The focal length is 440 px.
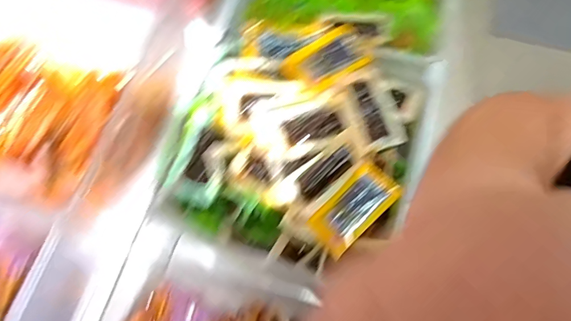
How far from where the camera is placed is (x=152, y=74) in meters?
0.54

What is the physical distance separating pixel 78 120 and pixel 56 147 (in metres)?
0.04

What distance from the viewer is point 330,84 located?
543 mm

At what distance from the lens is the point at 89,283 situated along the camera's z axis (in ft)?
1.55

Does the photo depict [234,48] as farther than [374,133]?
Yes

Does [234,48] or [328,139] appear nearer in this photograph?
[328,139]

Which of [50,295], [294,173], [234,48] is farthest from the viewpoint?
[234,48]

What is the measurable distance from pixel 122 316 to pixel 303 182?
27.6cm

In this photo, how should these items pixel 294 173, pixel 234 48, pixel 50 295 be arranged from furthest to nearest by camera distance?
pixel 234 48 → pixel 294 173 → pixel 50 295

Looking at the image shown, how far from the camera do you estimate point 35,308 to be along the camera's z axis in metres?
0.39

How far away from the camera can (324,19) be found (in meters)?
0.64

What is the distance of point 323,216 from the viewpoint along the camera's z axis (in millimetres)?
500

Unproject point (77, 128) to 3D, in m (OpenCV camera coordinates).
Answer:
(-0.220, -0.034, 0.481)

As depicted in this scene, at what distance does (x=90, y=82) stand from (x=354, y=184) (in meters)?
0.32

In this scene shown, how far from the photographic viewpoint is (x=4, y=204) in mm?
456

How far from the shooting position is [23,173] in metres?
0.47

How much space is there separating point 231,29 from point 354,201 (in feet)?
1.02

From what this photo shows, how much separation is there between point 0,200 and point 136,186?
15.5 centimetres

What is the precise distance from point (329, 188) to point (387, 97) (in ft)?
0.48

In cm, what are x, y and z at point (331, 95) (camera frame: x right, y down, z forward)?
(5.6, -7.9, 53.5)

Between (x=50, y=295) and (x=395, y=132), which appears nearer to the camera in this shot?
(x=50, y=295)

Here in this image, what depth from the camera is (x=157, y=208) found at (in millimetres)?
524

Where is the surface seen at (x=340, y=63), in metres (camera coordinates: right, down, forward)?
(0.070, -0.121, 0.552)
